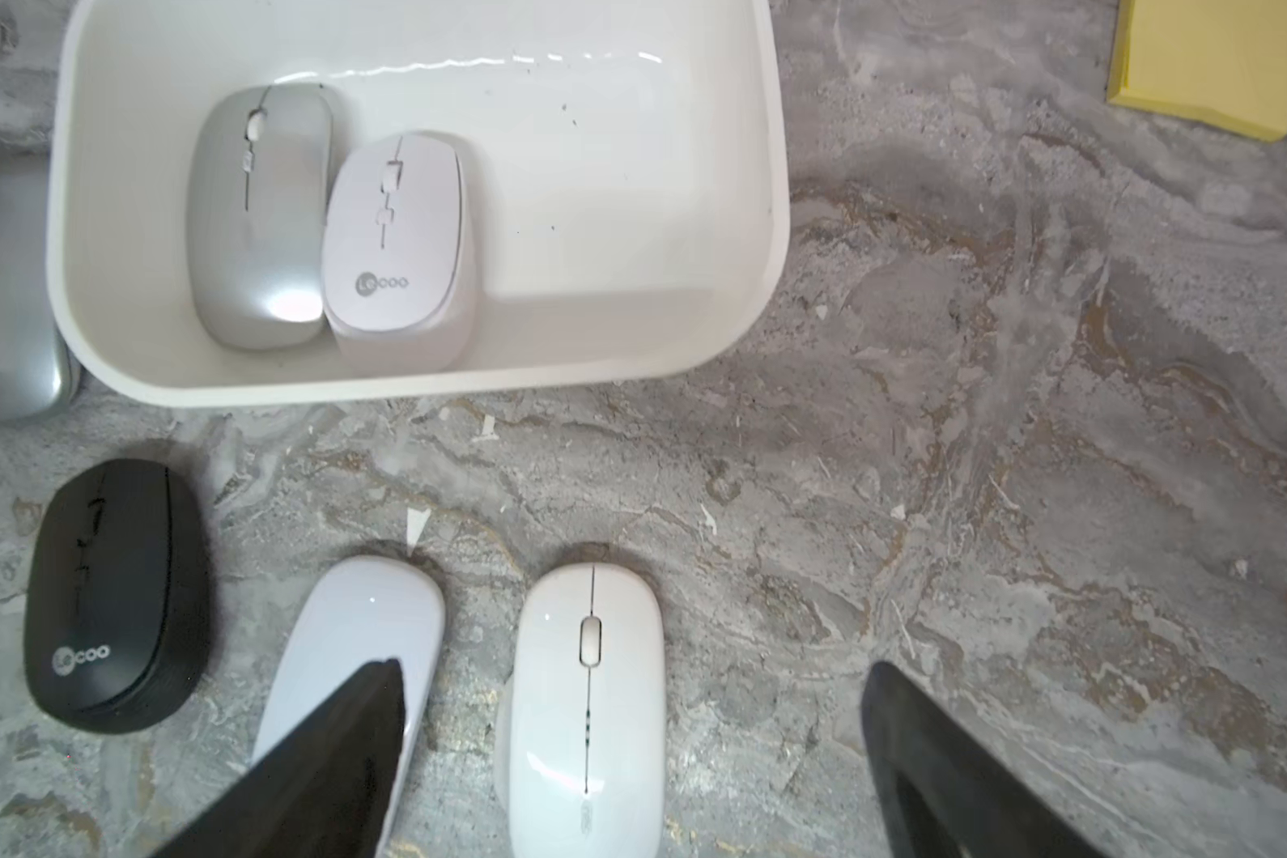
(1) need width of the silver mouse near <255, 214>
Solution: Maybe 0.054 m.
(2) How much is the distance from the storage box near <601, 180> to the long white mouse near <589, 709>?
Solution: Close to 0.204 m.
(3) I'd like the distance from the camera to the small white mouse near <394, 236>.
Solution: Roughly 0.215 m from the viewpoint.
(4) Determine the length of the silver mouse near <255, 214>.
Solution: It's about 0.107 m long.
